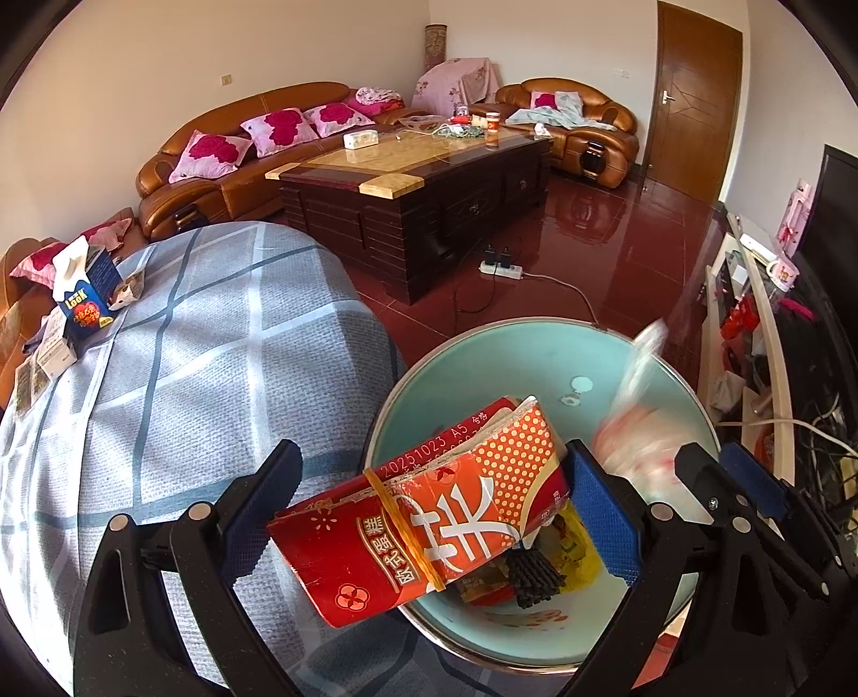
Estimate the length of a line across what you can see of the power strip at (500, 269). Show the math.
True size ≈ 17.1 cm
Endpoints: (479, 267), (522, 273)
Apparent size = √((522 − 479)² + (273 − 267)²) = 43 px
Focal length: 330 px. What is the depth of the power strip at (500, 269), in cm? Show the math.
Depth = focal length × true size ÷ apparent size = 330 × 17.1 ÷ 43 = 131.2 cm
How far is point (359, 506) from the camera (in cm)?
8.4
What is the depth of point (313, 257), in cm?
26.2
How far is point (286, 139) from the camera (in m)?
1.75
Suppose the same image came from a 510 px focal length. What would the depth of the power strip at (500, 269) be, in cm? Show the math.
Depth = focal length × true size ÷ apparent size = 510 × 17.1 ÷ 43 = 202.8 cm
